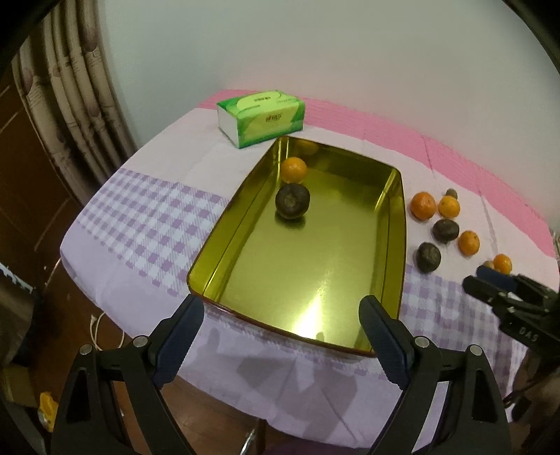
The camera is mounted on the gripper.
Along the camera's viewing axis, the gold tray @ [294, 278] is 21.5 centimeters out.
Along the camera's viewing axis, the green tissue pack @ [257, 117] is 30.3 centimeters out.
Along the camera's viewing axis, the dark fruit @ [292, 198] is 23.9 centimeters out.
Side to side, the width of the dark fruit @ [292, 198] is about 3.9 centimeters.
